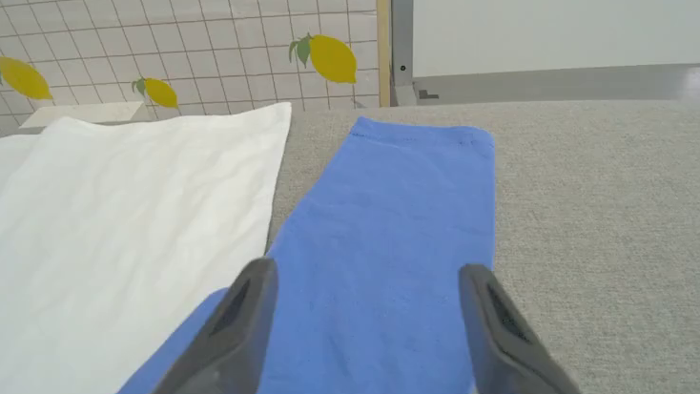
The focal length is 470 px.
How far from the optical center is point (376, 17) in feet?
2.669

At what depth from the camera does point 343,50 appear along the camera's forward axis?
0.848 meters

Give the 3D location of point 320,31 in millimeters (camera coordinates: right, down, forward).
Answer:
(-49, -282, 831)

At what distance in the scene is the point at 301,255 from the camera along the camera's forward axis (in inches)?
9.44

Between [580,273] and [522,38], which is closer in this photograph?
[580,273]

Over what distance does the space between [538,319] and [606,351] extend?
0.029 m

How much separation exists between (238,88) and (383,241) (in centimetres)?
73.0

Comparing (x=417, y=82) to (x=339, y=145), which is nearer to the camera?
(x=339, y=145)

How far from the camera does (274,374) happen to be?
187 mm

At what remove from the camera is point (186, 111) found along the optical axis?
93.9 centimetres

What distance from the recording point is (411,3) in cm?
95.9

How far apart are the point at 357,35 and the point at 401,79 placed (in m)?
0.239

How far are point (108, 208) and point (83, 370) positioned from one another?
0.120m

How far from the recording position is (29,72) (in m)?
0.896

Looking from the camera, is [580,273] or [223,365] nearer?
[223,365]

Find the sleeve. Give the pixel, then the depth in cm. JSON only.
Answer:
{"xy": [387, 204], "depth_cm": 27.1}

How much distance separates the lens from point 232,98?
917 mm

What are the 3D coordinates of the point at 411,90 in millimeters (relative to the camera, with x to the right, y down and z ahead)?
(136, -231, 1049)
